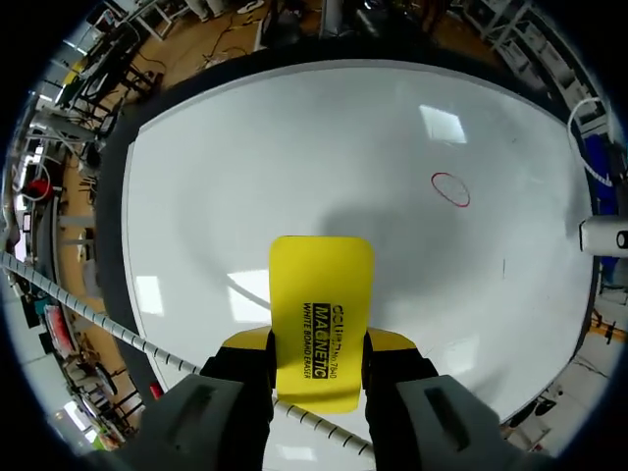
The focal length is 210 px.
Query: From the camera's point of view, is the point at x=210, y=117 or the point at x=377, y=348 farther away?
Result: point at x=210, y=117
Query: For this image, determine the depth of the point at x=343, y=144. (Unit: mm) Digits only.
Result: 163
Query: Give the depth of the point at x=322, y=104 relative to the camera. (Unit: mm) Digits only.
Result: 164
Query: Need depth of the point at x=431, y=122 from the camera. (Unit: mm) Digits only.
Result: 157
